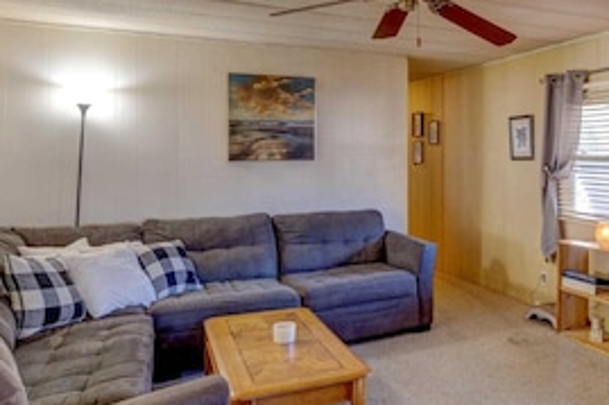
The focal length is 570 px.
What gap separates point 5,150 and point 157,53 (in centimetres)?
127

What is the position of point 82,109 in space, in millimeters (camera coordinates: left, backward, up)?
(1594, -4893, 749)

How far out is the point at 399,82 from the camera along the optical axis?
5449 millimetres

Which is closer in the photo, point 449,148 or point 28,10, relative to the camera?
point 28,10

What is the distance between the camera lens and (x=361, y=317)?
14.2 feet

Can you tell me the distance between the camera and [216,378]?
2.23 meters

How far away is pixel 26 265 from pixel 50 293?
0.79 feet

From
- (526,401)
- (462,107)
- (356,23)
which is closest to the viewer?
(526,401)

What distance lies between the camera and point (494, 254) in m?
5.54

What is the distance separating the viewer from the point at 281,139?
17.2 feet

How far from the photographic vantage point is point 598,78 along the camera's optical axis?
4044 millimetres

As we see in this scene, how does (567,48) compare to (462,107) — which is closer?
(567,48)

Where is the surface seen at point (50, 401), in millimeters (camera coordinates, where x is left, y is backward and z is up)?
(937, -2672, -769)

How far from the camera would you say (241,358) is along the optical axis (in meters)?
2.96

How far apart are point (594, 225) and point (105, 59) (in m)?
4.08

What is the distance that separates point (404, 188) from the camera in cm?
559

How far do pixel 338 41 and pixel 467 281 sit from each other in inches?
116

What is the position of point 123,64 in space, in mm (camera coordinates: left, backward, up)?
(1338, -4942, 1129)

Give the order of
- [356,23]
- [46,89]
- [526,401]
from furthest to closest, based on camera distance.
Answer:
[46,89]
[356,23]
[526,401]

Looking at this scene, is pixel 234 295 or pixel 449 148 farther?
pixel 449 148

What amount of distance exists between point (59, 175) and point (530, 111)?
12.7 ft

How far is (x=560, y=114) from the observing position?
4353mm

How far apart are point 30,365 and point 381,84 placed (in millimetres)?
3559
